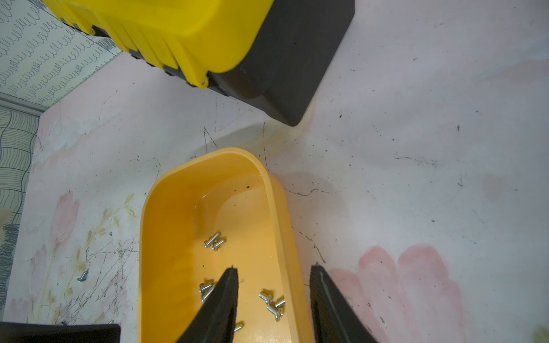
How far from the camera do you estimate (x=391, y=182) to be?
17.6 cm

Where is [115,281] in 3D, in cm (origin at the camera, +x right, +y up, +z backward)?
(-25.8, -17.5, -31.7)

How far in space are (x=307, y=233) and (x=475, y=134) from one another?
0.535 feet

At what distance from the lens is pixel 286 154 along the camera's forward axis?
0.227m

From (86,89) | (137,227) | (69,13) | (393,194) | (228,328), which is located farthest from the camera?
(86,89)

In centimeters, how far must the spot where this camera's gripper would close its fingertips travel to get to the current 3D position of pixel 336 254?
11.2

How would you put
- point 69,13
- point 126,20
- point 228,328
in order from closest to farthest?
point 228,328 → point 126,20 → point 69,13

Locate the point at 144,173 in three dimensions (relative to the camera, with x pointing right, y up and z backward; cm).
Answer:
(-22.1, -0.9, -33.5)

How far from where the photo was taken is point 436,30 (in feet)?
0.603

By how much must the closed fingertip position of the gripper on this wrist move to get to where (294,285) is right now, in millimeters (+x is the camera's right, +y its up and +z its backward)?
(17, -33, -52)

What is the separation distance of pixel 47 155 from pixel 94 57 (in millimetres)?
295

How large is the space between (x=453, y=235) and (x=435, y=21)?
0.185m

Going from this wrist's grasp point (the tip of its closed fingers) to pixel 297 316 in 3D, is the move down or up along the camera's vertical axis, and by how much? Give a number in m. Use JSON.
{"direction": "down", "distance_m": 0.046}

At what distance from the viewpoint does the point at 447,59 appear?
0.175 m

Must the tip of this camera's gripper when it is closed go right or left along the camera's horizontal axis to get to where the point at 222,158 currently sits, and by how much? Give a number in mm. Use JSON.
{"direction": "left", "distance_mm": 49}

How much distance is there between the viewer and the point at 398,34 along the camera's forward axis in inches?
7.78

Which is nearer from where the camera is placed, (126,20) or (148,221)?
(126,20)

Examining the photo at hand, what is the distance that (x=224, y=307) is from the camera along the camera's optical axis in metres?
0.077

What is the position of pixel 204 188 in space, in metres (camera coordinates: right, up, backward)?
(-0.087, -0.025, -0.251)

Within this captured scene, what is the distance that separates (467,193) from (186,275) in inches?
11.55

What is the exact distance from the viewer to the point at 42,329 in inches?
4.78

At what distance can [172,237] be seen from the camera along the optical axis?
23.5 centimetres

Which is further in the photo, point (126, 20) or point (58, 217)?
point (58, 217)

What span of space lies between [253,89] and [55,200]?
24.71 inches

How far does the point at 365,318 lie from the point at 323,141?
0.515 ft

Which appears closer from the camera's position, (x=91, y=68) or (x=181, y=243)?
(x=181, y=243)

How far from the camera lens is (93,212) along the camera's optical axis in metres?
0.383
